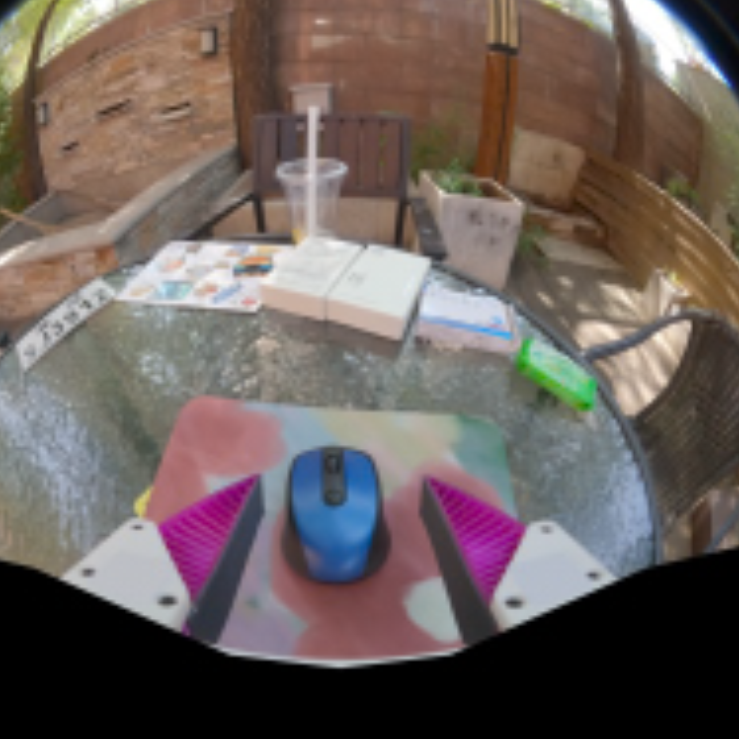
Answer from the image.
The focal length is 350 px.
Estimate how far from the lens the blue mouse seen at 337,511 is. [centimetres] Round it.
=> 18 cm.
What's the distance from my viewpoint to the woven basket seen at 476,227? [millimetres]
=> 1429 mm.
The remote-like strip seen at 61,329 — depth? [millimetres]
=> 300 mm.
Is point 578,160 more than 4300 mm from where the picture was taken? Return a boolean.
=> False
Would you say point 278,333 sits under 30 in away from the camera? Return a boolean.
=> True
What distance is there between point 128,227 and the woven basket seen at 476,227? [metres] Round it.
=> 1.62 m.
